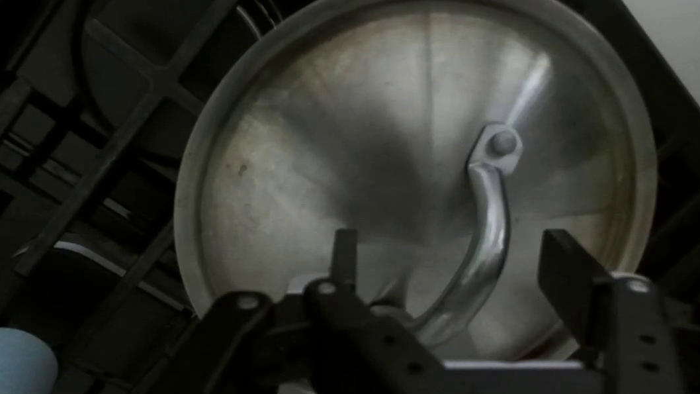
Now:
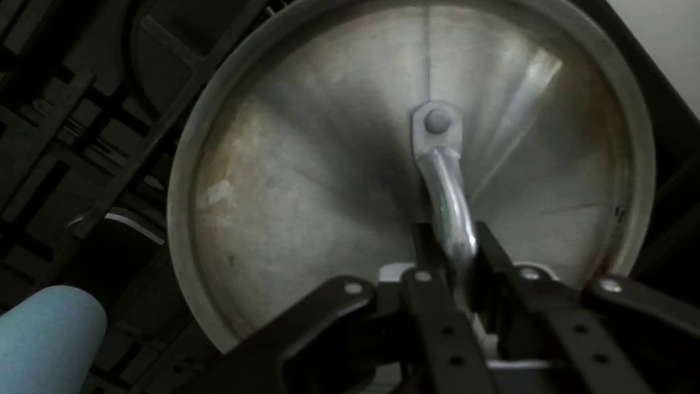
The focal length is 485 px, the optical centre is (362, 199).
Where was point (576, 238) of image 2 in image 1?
hidden
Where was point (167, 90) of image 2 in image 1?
[124, 103]
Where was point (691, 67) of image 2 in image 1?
out of view
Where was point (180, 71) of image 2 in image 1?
[138, 82]
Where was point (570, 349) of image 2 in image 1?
on the gripper
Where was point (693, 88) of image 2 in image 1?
out of view
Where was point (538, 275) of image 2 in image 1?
on the gripper
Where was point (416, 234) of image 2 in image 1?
moved
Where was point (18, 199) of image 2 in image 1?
out of view
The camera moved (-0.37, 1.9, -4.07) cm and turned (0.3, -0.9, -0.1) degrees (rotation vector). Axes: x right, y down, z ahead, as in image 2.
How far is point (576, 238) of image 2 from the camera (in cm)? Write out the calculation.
Match in image 1: hidden, so can't triangulate
Depth by eye ≈ 21.0 cm
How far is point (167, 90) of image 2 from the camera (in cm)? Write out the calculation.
Match in image 1: (124, 103)
Lens distortion: small
Without the rotation = (124, 103) rotated by (-0.3, 0.9, 0.1) degrees = (134, 106)
Shift in x = 134 − 167 = -33 px
Pixels from centre = 134 − 362 = -228 px
Depth = (focal length × move right − pixels from centre × move ahead) / shift = (485 × (-0.37) − (-228) × (-4.07)) / (-33) = (-179.45 − 927.96) / (-33) = -1107.41 / (-33) = 33.6 cm
